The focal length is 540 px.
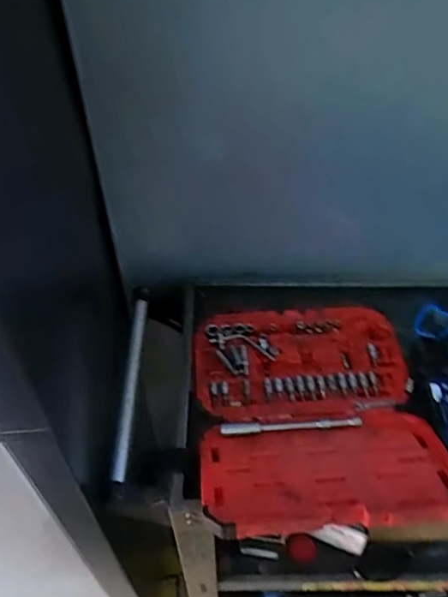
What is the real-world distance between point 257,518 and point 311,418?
17.8 cm

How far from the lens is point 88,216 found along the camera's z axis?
2.411 ft

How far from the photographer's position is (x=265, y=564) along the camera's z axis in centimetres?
91.1

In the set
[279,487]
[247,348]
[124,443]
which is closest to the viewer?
[279,487]

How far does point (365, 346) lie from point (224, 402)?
0.733ft

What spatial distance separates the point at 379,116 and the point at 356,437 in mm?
439

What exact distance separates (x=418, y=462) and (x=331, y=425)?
0.376 ft

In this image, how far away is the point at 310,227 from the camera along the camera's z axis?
2.810 ft

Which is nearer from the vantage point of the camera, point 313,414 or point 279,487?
point 279,487

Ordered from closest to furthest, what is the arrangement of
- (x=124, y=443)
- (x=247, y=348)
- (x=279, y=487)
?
(x=279, y=487) < (x=124, y=443) < (x=247, y=348)

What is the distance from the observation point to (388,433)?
0.674 m

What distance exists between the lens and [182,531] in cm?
65.5

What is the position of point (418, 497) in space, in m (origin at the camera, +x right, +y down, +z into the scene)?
(0.214, 0.219, 0.586)

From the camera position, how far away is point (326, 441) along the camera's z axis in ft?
2.190

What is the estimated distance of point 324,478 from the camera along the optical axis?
614 mm

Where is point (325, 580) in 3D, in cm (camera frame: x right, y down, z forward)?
(16.5, 45.9, 86.2)

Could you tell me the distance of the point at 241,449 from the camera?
2.166 ft

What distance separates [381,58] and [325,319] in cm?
35.5

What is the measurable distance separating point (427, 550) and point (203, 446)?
515mm

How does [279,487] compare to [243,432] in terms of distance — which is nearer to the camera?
[279,487]

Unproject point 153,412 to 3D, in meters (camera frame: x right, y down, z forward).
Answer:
(-0.111, 0.180, 0.855)

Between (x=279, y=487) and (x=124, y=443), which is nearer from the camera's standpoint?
(x=279, y=487)

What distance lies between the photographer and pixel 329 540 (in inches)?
34.66
